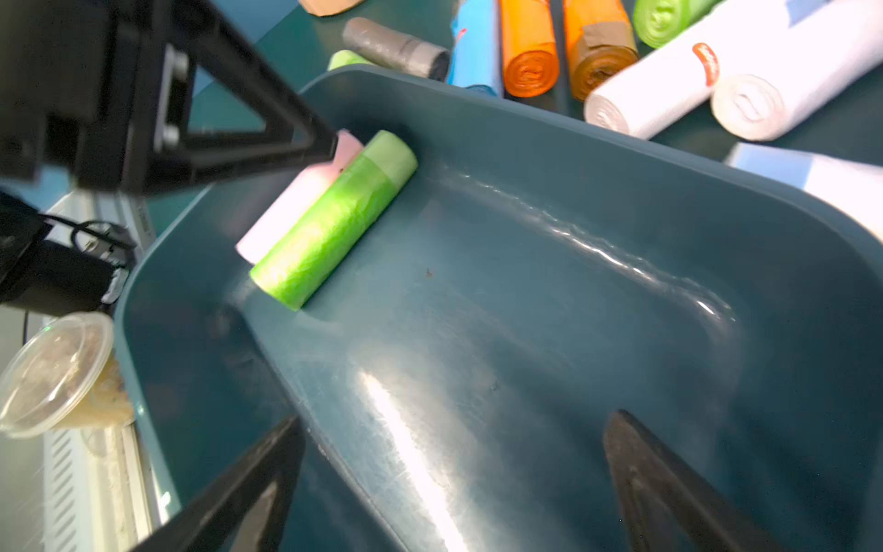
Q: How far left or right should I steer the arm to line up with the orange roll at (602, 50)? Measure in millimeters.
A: Right by 112 mm.
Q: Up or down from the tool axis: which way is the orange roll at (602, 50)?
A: Up.
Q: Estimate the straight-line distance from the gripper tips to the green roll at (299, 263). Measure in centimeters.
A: 18.1 cm.
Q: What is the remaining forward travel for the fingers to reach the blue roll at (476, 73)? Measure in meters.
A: 0.234 m.
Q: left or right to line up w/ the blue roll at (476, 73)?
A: Right.
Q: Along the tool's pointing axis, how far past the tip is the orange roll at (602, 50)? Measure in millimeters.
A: 205 mm.
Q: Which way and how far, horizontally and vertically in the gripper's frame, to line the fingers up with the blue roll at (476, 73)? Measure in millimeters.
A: Right by 23 mm / up by 104 mm.
